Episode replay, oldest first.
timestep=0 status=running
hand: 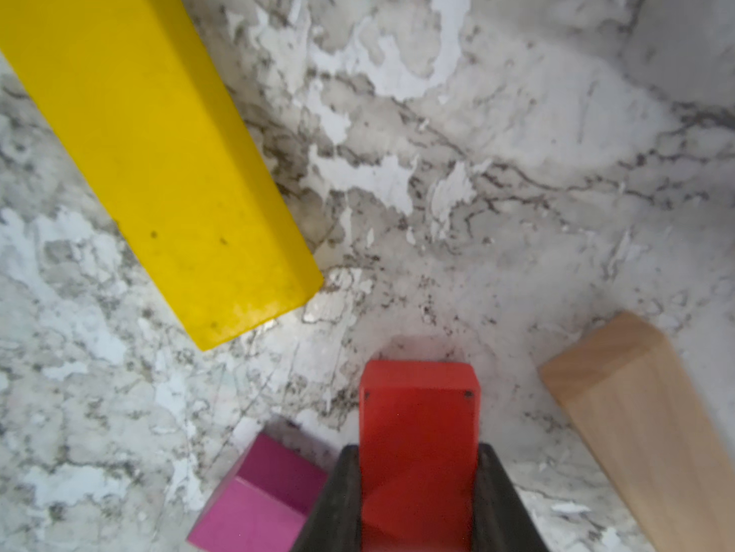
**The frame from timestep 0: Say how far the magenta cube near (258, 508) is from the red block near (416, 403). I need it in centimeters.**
5.1

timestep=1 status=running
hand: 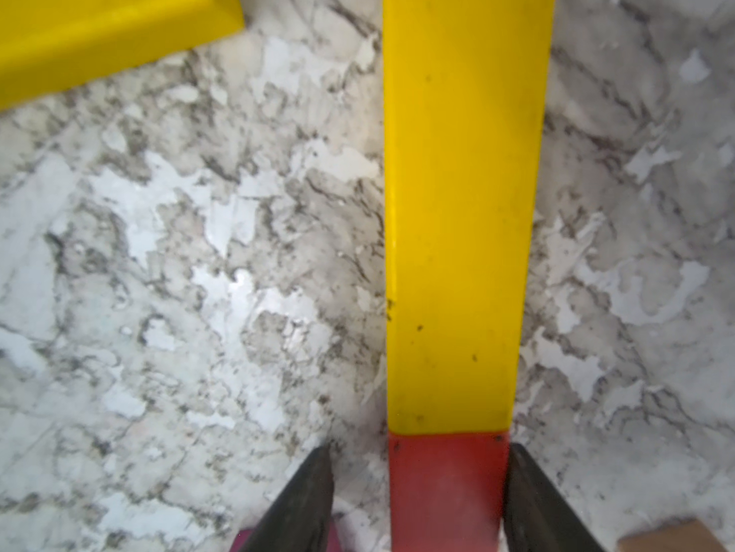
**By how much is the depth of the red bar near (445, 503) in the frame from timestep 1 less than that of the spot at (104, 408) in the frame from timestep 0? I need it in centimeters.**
2.6

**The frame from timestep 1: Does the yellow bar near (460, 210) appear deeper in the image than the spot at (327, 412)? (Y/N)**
N

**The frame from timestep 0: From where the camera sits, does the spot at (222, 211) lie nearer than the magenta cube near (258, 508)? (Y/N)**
Y

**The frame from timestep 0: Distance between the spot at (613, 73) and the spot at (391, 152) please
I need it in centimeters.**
5.3

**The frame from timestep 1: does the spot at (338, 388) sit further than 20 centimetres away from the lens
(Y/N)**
N

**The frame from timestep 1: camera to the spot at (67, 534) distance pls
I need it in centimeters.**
11.2

